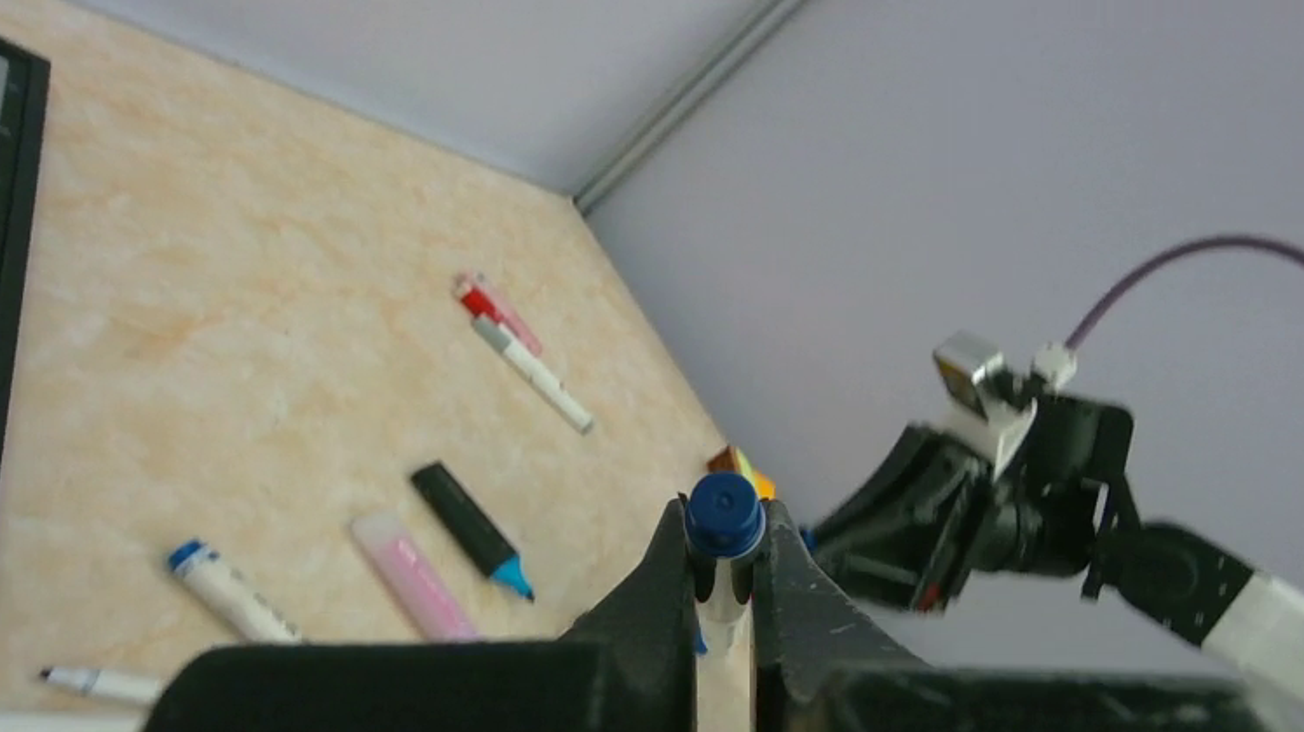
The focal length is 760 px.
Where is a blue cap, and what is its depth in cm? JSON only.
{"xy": [722, 515], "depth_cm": 11.1}
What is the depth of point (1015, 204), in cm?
76.2
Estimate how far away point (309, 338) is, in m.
0.434
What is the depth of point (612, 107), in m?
0.847
